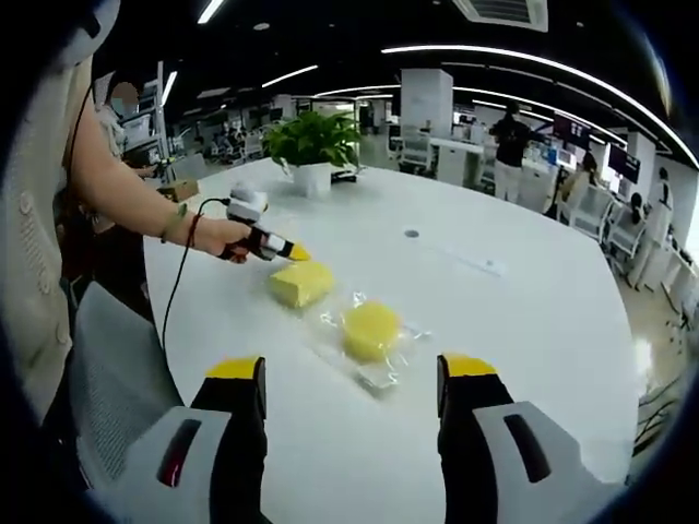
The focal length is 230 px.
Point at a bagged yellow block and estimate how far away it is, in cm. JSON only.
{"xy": [301, 283], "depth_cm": 37.5}
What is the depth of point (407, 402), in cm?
23.9
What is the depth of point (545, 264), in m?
0.451
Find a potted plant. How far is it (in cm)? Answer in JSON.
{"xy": [314, 142], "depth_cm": 70.6}
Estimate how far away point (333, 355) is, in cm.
30.4
